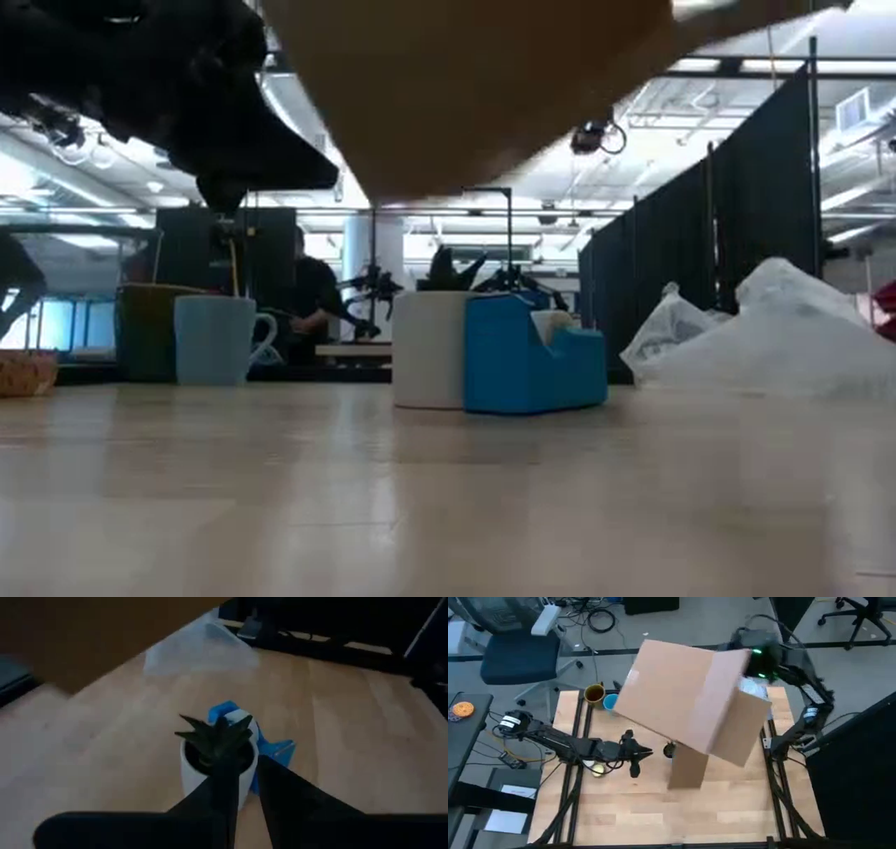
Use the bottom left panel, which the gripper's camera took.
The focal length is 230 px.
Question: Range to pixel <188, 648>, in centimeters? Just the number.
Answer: 55

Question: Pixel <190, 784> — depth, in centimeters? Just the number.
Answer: 21

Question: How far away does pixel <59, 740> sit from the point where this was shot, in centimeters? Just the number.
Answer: 31

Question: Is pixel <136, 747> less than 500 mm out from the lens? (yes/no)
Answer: Yes

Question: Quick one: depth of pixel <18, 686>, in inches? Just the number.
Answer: 15

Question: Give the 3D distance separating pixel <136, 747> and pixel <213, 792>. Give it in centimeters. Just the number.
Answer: 27

